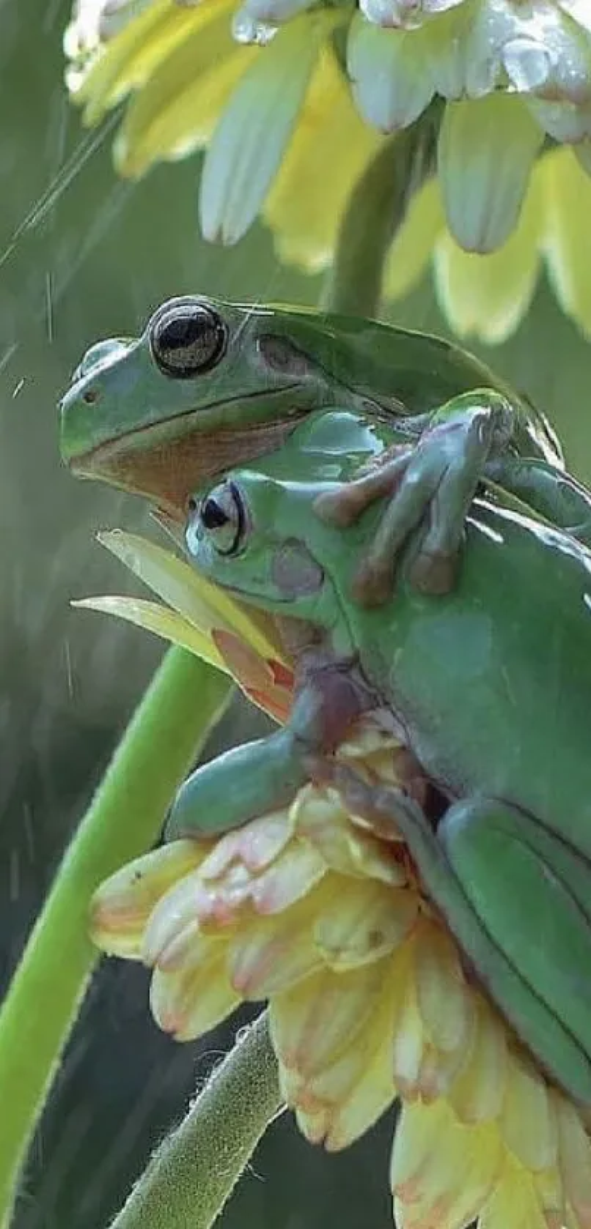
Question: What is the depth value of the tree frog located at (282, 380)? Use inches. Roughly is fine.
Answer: about 10 inches

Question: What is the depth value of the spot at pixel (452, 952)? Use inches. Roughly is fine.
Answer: about 10 inches

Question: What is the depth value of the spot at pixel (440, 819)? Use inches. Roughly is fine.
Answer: about 10 inches

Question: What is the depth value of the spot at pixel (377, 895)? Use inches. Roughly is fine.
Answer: about 9 inches

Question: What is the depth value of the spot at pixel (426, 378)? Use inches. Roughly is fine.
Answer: about 11 inches

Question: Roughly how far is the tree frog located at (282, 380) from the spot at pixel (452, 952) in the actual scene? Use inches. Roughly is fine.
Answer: about 2 inches

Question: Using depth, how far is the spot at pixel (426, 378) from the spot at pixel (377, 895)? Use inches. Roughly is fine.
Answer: about 2 inches

